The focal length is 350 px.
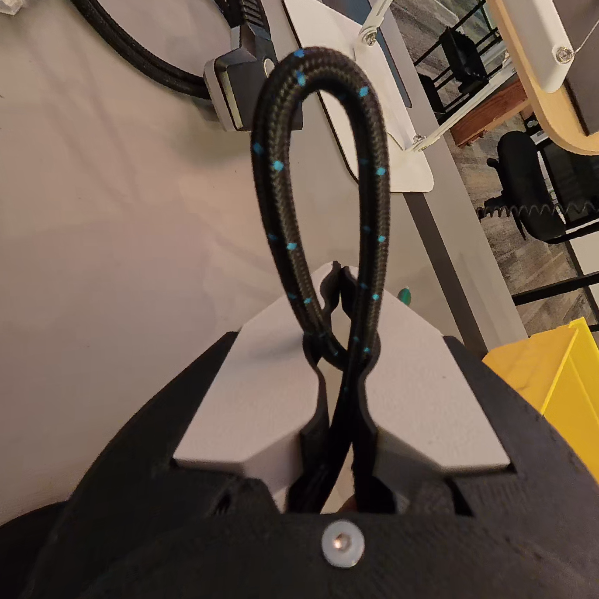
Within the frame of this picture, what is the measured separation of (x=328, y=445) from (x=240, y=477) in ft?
0.105

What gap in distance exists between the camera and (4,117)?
187 mm

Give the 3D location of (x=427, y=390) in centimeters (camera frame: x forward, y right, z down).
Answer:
(7.5, 2.9, 2.0)

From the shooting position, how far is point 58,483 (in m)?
0.157

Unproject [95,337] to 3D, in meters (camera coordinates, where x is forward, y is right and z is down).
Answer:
(0.181, -0.095, 0.018)

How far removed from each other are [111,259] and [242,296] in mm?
73

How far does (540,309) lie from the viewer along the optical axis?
2.606 meters

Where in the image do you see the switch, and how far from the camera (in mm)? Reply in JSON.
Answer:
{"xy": [235, 87], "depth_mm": 224}

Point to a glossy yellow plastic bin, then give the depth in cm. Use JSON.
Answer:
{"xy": [593, 418], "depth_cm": 34.2}

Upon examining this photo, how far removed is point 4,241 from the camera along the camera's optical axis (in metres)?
0.173

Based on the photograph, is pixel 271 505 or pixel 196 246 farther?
pixel 196 246

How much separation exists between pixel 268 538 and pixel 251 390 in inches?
1.28

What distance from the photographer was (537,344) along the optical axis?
1.068ft

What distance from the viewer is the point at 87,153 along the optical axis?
0.205m

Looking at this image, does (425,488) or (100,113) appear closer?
(425,488)

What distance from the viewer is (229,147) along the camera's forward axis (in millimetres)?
263

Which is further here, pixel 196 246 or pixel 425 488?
pixel 196 246

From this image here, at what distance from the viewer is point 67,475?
0.523 ft

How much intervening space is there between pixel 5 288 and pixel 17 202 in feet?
0.137
